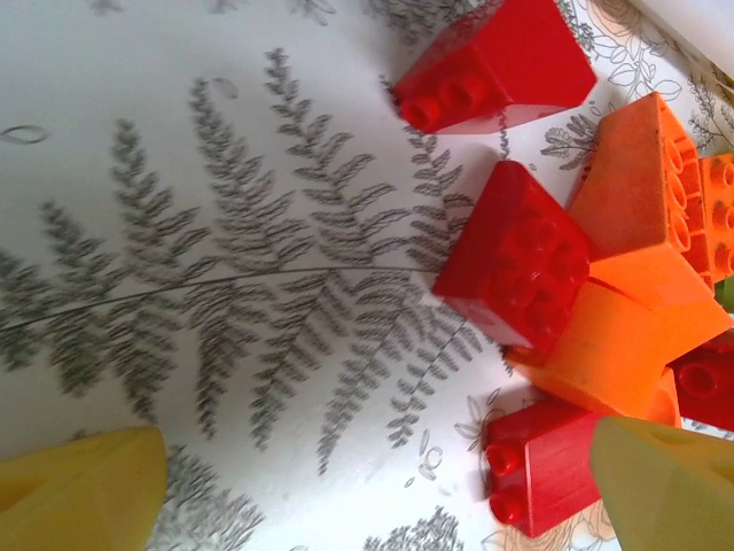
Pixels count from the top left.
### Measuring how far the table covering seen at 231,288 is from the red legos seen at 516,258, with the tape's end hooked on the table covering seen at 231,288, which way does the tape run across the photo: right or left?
Right.

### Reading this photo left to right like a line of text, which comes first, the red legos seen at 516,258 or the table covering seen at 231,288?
The table covering.

